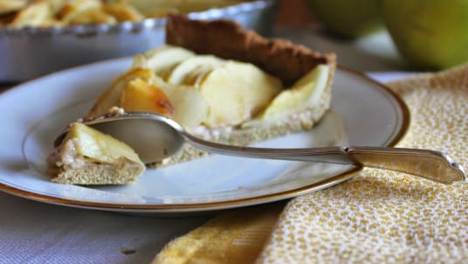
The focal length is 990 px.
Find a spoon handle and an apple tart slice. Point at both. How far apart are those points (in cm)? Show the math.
Spoon handle: at (354, 156), depth ~ 39.2 cm
Apple tart slice: at (223, 83), depth ~ 46.8 cm
Offset in the image plane ~ 6.1 cm
Depth offset = 46.8 - 39.2 = 7.6 cm
Straight-line distance = sqrt(offset in the image plane**2 + depth offset**2) = sqrt(6.1**2 + 7.6**2) = 9.7 cm
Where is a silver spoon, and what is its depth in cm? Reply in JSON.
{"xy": [173, 140], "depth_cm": 42.7}
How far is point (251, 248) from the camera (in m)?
0.359
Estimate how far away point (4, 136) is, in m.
0.442
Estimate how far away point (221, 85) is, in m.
0.467
